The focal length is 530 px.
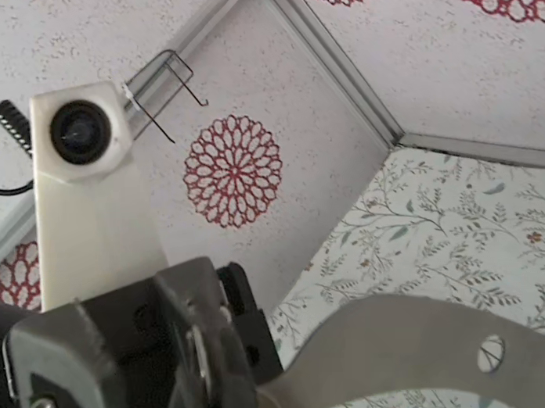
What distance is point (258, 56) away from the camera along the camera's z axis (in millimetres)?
824

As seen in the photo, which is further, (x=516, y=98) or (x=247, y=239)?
(x=247, y=239)

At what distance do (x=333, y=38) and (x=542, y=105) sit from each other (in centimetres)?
32.2

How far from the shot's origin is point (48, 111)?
176 mm

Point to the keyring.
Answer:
(444,358)

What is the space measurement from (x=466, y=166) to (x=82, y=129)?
0.66m

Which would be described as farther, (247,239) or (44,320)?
(247,239)

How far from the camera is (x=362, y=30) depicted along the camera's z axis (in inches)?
30.34

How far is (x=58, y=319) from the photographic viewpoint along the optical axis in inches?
5.66

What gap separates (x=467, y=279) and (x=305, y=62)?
0.40 metres

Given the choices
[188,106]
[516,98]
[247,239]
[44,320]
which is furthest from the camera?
[247,239]

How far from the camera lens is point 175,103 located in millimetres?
774

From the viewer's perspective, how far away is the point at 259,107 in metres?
0.84

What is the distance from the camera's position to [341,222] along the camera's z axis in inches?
33.98

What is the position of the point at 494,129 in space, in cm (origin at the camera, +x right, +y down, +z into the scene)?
(29.9, -10.3, 75.0)

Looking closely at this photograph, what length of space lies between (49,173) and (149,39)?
2.008ft

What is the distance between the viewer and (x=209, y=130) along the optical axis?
0.81 meters

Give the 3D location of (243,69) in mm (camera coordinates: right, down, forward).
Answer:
(-47, -205, 816)
